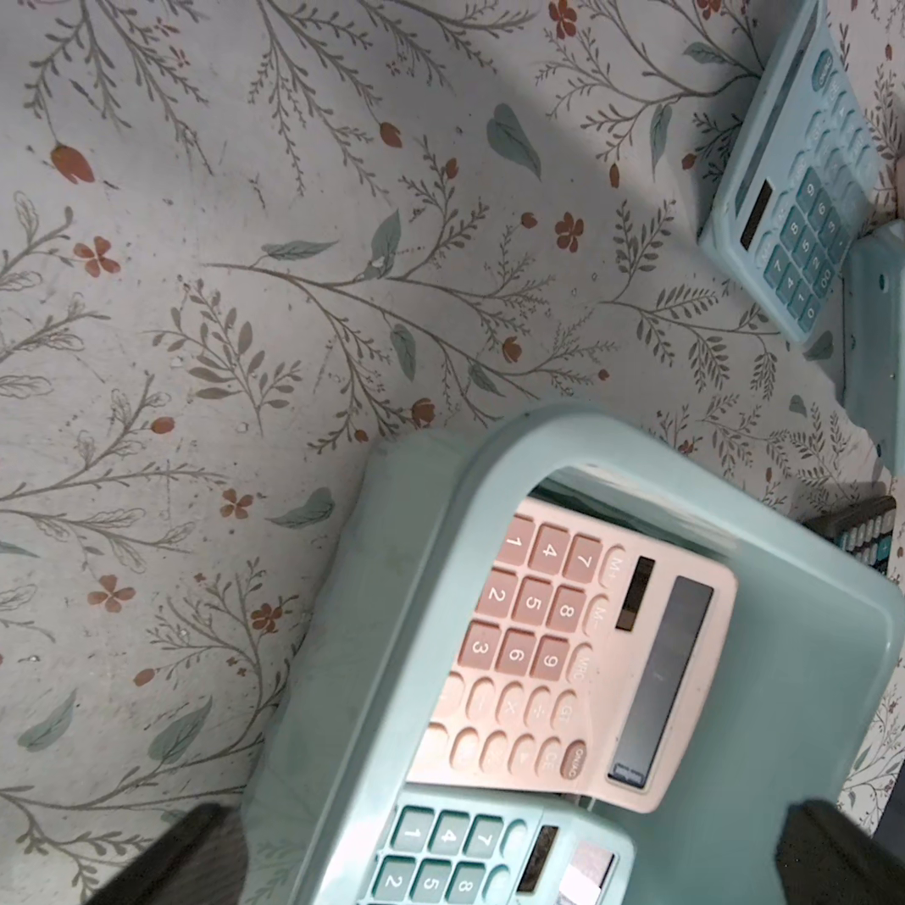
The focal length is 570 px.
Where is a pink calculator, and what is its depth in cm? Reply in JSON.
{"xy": [575, 690], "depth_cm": 25.4}
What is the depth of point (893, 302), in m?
0.299
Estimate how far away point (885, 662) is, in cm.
23.1
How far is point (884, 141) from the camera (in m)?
0.371
